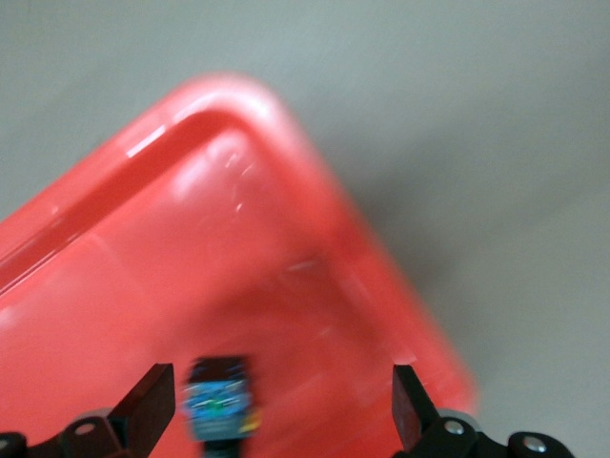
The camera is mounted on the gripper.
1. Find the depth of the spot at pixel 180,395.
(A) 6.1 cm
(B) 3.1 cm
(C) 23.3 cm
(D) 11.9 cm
(C)
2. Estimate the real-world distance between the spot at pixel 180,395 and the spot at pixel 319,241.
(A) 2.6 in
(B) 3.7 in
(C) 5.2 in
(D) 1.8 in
(C)
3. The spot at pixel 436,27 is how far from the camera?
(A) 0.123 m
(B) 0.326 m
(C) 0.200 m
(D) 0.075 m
(C)
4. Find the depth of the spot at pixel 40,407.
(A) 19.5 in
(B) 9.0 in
(B)
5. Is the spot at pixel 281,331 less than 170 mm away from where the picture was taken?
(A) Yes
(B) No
(B)
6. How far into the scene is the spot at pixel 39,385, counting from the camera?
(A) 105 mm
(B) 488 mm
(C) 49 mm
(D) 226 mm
(D)
